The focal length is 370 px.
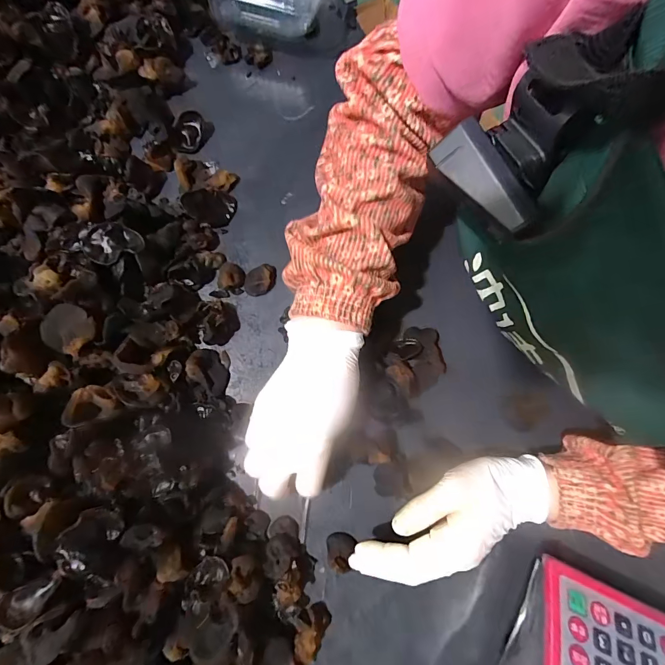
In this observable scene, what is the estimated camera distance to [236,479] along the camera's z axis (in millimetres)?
340

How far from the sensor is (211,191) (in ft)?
1.253

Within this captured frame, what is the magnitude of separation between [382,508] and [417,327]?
172 mm

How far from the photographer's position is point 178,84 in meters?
0.413

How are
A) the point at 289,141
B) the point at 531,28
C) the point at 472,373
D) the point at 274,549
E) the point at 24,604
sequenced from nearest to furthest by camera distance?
the point at 531,28 → the point at 24,604 → the point at 274,549 → the point at 472,373 → the point at 289,141

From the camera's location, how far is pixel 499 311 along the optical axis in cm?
27.6

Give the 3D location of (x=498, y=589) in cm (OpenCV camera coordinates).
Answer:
(14.6, 22.6, 32.2)

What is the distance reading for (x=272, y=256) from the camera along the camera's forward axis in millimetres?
383

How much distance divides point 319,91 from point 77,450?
428 mm

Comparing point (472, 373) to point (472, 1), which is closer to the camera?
point (472, 1)

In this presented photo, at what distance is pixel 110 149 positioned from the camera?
393 millimetres

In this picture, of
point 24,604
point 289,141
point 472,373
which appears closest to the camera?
point 24,604

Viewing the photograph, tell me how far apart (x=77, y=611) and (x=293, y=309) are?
242 mm

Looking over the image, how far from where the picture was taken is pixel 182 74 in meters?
0.420

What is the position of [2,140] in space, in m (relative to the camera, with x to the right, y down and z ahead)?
(-0.327, -0.190, 0.362)

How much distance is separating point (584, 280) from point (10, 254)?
45.3 centimetres

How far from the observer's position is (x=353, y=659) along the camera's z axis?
12.29 inches

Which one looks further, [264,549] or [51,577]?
[264,549]

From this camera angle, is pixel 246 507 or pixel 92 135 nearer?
pixel 246 507

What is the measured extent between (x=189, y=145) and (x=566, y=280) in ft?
1.306

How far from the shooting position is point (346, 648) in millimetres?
313

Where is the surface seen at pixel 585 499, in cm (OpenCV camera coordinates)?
(18.8, 12.3, 27.1)

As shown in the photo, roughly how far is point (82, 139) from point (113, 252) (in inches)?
6.19
